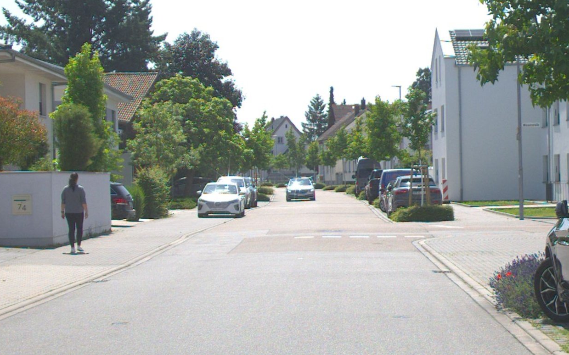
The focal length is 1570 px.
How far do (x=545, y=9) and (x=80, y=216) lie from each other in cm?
1829

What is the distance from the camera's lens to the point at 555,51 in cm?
1811

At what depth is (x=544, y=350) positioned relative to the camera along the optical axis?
1447 cm

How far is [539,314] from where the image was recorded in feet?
56.9

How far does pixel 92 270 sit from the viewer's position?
29026 millimetres

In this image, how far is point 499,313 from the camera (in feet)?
60.8

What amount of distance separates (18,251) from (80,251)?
54.5 inches

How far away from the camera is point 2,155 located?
1579 inches

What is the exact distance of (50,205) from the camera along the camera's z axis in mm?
37302

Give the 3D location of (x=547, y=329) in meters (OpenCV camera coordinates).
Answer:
(2.72, 1.56, 16.17)

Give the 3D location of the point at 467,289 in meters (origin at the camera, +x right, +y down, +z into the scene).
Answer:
(2.65, 1.61, 22.66)

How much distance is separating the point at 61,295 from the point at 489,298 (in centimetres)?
636

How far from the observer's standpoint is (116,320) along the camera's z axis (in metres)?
18.3

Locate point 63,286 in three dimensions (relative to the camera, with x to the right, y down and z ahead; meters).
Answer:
(-3.46, 1.70, 24.75)

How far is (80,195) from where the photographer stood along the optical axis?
34.9 m
